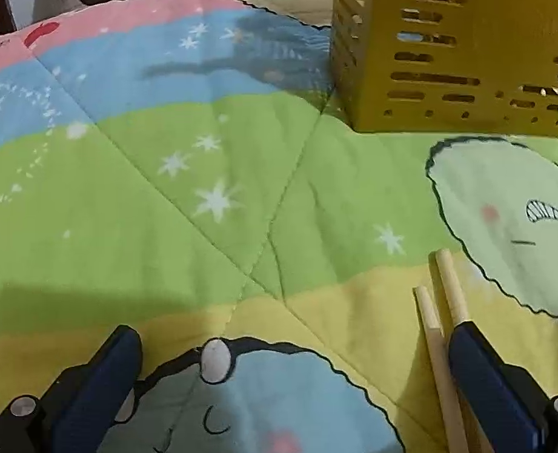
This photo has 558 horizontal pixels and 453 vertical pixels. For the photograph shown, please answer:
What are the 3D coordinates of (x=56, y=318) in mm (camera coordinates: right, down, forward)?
(-81, 33, 116)

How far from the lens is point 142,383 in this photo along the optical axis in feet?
0.344

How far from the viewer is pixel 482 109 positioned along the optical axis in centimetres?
17.1

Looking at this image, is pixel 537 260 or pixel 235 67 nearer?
pixel 537 260

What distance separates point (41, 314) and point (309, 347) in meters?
0.098

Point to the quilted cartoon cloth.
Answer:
(185, 214)

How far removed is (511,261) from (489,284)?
0.054 feet

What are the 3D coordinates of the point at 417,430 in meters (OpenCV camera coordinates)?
(0.041, 0.061, 0.095)

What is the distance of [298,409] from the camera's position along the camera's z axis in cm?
10.0

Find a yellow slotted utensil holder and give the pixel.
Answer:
(470, 20)

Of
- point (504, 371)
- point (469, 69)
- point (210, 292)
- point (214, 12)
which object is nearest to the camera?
point (504, 371)

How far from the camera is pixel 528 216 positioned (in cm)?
14.2

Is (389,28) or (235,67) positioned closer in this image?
(389,28)

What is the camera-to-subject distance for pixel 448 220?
0.462 feet

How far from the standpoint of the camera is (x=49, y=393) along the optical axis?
2.84 inches

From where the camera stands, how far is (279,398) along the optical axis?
0.102m

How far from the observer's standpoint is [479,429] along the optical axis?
0.301 ft

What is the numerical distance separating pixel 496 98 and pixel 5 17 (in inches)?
61.25

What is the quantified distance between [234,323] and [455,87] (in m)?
0.148
